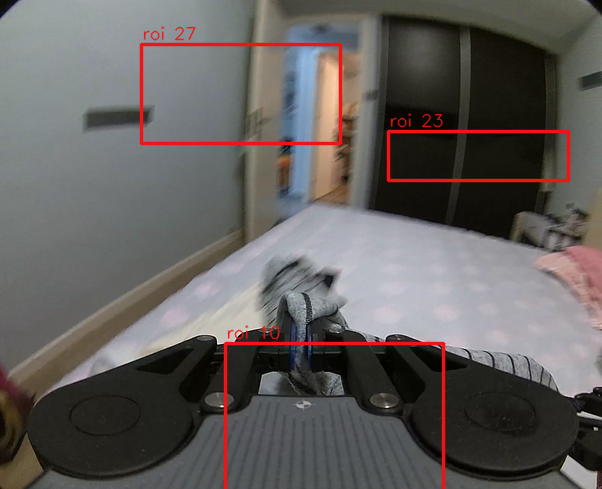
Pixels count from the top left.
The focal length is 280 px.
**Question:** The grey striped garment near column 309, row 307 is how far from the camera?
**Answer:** ~0.127 meters

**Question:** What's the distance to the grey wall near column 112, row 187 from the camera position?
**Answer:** ~1.061 meters

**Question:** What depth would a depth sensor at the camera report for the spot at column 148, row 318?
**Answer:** ~0.563 meters

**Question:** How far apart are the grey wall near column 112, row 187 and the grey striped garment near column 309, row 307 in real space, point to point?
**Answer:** ~1.331 meters

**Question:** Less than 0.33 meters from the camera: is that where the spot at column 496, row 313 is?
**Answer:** no

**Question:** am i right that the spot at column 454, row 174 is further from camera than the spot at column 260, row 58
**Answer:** yes

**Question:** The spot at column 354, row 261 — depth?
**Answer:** ~0.934 meters

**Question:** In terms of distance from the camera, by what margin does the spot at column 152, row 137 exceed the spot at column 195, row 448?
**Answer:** ~1.163 meters

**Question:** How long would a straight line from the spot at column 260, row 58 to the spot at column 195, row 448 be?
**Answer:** ~2.149 meters

